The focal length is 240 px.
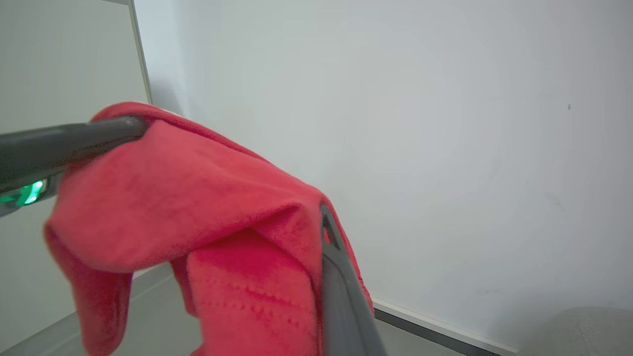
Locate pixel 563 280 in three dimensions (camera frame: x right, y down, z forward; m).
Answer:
(0.488, 0.162, 0.437)

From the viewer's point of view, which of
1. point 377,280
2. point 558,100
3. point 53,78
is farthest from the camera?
point 377,280

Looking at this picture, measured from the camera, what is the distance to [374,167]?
0.572 metres

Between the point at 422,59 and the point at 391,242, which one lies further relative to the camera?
the point at 391,242

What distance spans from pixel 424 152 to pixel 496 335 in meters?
0.476

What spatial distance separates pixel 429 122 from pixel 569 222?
308 mm

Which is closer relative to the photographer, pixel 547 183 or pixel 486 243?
pixel 547 183

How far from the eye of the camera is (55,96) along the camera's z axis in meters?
0.436

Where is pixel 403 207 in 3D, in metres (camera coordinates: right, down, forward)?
(0.214, 0.023, 0.567)

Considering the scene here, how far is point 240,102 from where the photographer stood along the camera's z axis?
0.735m

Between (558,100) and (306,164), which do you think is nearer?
(558,100)

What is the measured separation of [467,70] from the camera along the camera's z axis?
1.352 ft

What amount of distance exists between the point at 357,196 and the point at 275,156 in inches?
11.08

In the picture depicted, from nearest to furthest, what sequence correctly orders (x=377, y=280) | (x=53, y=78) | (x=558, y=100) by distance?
1. (x=558, y=100)
2. (x=53, y=78)
3. (x=377, y=280)

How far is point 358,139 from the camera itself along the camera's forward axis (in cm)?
57.1

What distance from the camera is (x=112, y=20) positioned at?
0.502 metres

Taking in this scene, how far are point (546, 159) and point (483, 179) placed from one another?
100 millimetres

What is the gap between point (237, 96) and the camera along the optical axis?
0.734m

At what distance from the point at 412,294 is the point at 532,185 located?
385 millimetres

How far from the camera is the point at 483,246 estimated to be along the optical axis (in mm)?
499

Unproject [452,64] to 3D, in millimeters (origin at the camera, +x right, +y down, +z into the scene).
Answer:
(251, -240, 422)

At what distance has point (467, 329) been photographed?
1.921 feet

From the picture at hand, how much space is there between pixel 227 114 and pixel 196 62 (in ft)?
0.659
